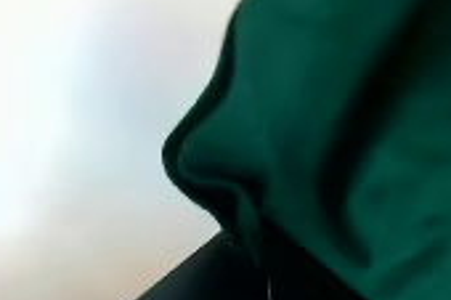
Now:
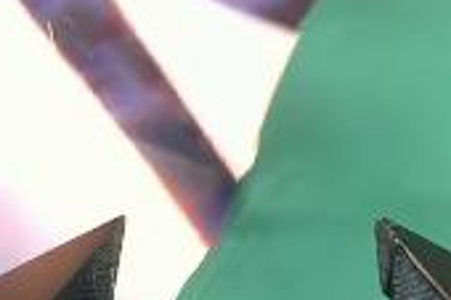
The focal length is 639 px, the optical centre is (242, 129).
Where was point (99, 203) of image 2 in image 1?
out of view
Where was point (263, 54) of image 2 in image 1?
out of view
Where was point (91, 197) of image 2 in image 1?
out of view
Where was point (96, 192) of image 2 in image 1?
out of view
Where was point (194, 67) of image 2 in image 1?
out of view
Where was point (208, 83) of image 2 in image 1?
out of view
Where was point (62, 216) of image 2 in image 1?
out of view
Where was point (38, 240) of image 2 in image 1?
out of view
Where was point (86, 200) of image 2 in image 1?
out of view
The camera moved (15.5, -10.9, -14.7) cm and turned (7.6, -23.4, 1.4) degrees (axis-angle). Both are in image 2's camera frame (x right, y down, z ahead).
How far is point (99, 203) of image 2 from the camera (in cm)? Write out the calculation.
Same point in image 1: out of view, so can't triangulate
Estimated depth: about 30.1 cm
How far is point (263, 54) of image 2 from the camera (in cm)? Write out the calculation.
Same point in image 1: out of view, so can't triangulate
Estimated depth: about 30.5 cm
